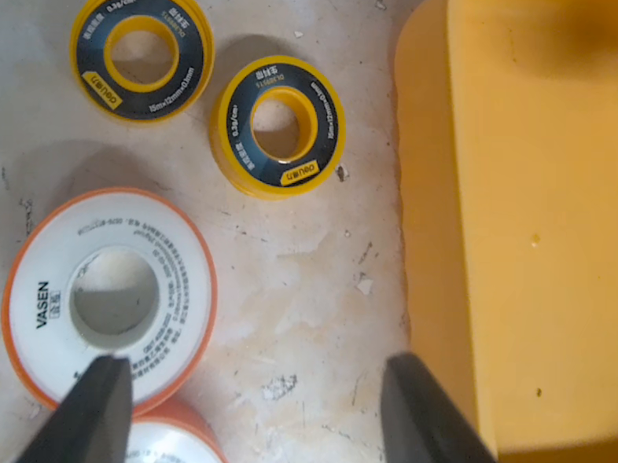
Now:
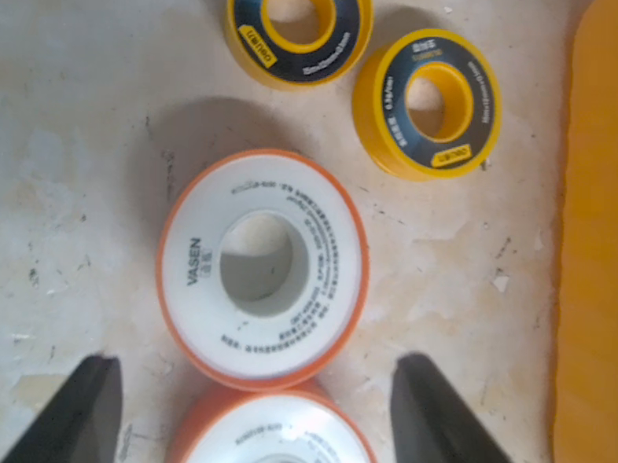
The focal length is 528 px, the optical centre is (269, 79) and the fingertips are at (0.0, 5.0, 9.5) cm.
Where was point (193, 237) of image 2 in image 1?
[41, 281]
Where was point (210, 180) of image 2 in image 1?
[55, 224]
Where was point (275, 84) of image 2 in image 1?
[128, 123]
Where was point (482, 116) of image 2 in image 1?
[327, 133]
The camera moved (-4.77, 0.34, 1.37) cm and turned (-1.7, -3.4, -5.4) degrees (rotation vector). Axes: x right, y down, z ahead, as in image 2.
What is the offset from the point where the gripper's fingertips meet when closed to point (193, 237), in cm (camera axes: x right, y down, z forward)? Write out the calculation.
In image 1: (41, 281)
Lens distortion: small
Corrected for the turn = (41, 281) rotated by (1.7, 3.4, 5.4) degrees = (63, 239)
Parallax in x = 63 - 193 = -130 px
Pixels from centre = 63 - 269 = -206 px
Depth = (focal length * move right - pixels from centre * move ahead) / parallax = (528 * (-4.77) - (-206) * 1.37) / (-130) = (-2518.56 - (-282.22)) / (-130) = -2236.34 / (-130) = 17.2 cm
Right of the camera: about -2.5 cm
Down from the camera: about 4.8 cm
Offset = (right, down, depth) - fingertips = (-2.5, 4.8, 17.2) - (0.0, 5.0, 9.5) = (-2.5, -0.2, 7.7) cm
Would the fingertips close on that exact spot? no
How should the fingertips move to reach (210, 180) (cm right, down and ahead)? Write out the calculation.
In image 1: (55, 224)
Lens distortion: small
Corrected for the turn = (55, 224) rotated by (1.7, 3.4, 5.4) degrees = (80, 186)
Parallax in x = 80 - 210 = -130 px
Pixels from centre = 80 - 269 = -189 px
Depth = (focal length * move right - pixels from centre * move ahead) / parallax = (528 * (-4.77) - (-189) * 1.37) / (-130) = (-2518.56 - (-258.93)) / (-130) = -2259.63 / (-130) = 17.4 cm
Right of the camera: about -2.0 cm
Down from the camera: about 3.1 cm
Offset = (right, down, depth) - fingertips = (-2.0, 3.1, 17.4) - (0.0, 5.0, 9.5) = (-2.0, -1.9, 7.9) cm
Would the fingertips close on that exact spot? no
